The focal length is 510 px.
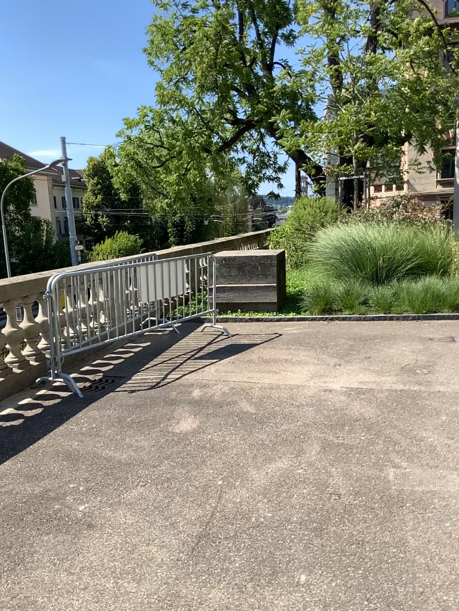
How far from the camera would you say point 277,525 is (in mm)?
2537

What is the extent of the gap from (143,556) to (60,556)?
0.40 meters

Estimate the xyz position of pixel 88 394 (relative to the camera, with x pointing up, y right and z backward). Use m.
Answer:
(-0.89, -1.31, -4.75)

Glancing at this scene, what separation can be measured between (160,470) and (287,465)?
0.80 meters

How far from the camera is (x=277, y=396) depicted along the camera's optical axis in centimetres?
434

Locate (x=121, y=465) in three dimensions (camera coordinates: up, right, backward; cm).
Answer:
(-109, -69, -331)

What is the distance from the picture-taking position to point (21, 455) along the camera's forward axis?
11.6 ft

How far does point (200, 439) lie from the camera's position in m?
3.62

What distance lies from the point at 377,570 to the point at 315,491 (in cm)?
68

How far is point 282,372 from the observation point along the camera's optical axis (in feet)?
16.4

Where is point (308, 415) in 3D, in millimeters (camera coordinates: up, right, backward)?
(-889, 609, -3871)

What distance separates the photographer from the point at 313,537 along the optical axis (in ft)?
7.94

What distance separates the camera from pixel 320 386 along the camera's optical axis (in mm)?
4465

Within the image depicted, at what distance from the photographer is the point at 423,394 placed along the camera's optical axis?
4.08 meters

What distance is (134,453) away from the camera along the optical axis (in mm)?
3461

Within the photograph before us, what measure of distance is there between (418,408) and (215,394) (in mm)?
1709

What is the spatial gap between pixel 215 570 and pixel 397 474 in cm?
125
